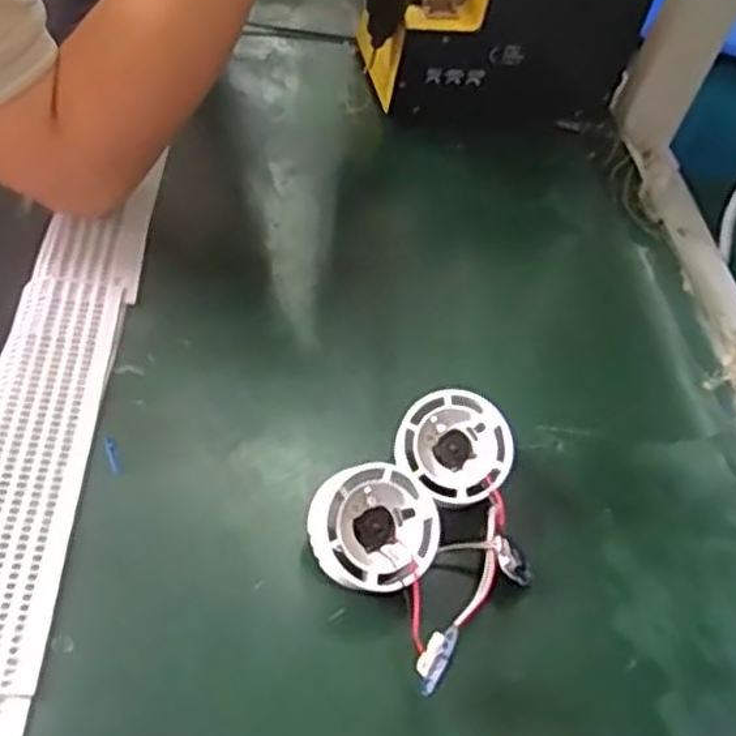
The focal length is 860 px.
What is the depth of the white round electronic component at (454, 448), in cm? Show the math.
Opposite edges: (393, 449), (515, 449)
Actual span: about 6.0 cm
Apparent span = 515 - 393 = 122 px
Depth = focal length * actual span / apparent span = 860 * 6.0 / 122 = 42.3 cm
